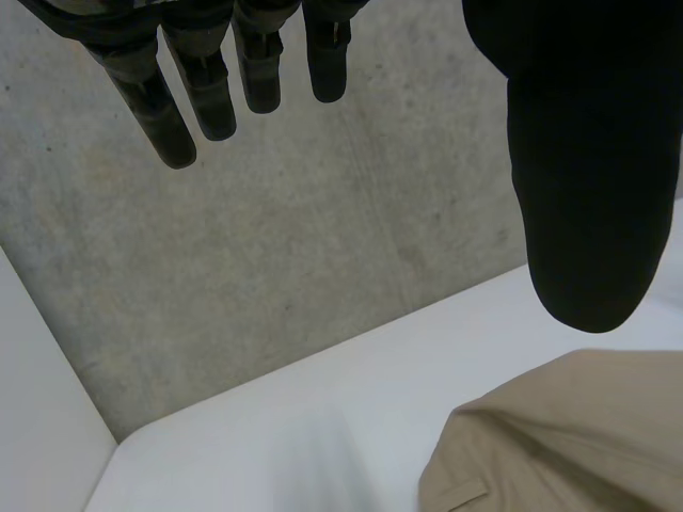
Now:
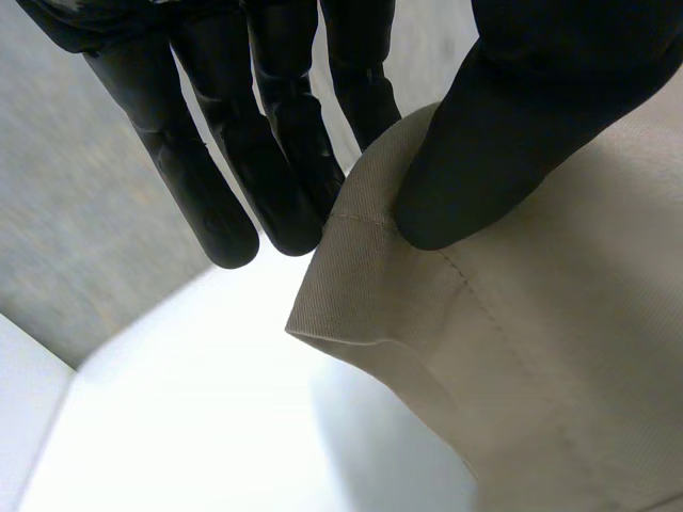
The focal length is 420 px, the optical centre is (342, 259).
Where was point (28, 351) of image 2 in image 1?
[88, 418]
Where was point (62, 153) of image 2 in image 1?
[171, 260]
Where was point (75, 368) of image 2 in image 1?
[118, 442]
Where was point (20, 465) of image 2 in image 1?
out of view
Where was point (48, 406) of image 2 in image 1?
[92, 477]
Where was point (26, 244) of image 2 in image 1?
[118, 325]
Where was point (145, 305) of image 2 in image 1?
[194, 397]
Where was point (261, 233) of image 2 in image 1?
[311, 356]
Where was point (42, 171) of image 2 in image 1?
[151, 271]
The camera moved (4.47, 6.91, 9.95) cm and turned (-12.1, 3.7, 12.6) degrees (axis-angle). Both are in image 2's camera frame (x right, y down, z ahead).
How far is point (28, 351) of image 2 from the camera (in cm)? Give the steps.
In image 1: (88, 418)
Lens distortion: small
Without the rotation = (88, 418) rotated by (12.1, -3.7, -12.6) degrees = (100, 379)
Parallax in x = 100 − 28 = 72 px
Pixels from centre = 100 − 342 = -242 px
Depth = (focal length × move right − pixels from centre × move ahead) ÷ parallax = (420 × 4.47 − (-242) × 9.95) ÷ 72 = (1877.4 − (-2407.9)) ÷ 72 = 4285.3 ÷ 72 = 59.5 cm
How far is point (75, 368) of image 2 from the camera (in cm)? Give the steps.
In image 1: (118, 442)
Lens distortion: small
Without the rotation = (118, 442) rotated by (12.1, -3.7, -12.6) degrees = (136, 393)
Parallax in x = 136 − 75 = 61 px
Pixels from centre = 136 − 342 = -206 px
Depth = (focal length × move right − pixels from centre × move ahead) ÷ parallax = (420 × 4.47 − (-206) × 9.95) ÷ 61 = (1877.4 − (-2049.7)) ÷ 61 = 3927.1 ÷ 61 = 64.4 cm
